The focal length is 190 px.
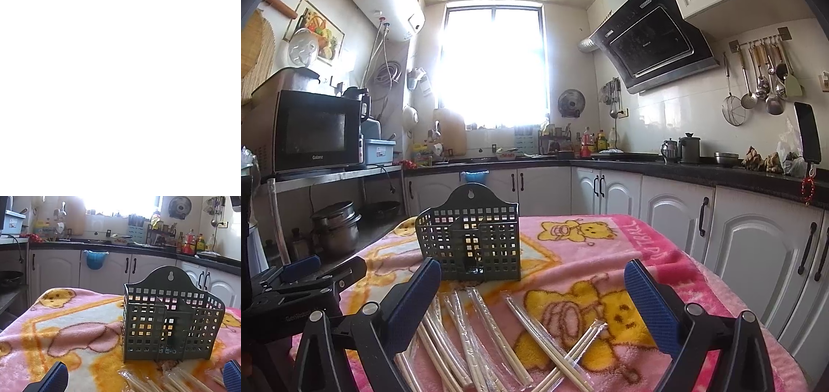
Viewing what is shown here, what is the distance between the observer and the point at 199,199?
2050mm

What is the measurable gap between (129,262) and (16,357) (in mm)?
1338

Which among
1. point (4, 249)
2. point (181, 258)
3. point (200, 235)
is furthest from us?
point (200, 235)

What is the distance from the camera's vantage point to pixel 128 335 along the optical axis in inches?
12.07

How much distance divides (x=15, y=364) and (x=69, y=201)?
6.286 feet

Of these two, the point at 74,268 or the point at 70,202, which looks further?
the point at 70,202

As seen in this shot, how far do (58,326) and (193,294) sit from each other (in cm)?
30.9

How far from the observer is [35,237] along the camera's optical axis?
1.324m

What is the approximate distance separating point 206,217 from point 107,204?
1170 mm

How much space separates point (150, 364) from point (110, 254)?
4.196 ft

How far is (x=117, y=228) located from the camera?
2.002m

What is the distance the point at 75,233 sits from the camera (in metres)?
1.894

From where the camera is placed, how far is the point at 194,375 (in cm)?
28.2

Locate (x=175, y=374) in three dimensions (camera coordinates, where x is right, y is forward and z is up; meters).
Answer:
(0.088, 0.280, -0.130)

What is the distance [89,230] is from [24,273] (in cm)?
89.1

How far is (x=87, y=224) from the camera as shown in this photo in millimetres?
1949

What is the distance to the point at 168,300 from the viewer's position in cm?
36.9

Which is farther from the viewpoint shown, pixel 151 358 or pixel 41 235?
pixel 41 235

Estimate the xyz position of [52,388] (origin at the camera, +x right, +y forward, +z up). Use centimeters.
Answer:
(-3.7, 8.6, -4.8)

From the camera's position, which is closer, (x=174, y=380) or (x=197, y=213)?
(x=174, y=380)

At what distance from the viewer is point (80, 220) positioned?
1888 millimetres

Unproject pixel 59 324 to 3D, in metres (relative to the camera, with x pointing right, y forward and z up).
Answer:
(-0.146, 0.437, -0.071)

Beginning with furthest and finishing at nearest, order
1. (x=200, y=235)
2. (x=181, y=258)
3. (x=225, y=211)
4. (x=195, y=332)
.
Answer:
1. (x=200, y=235)
2. (x=225, y=211)
3. (x=181, y=258)
4. (x=195, y=332)
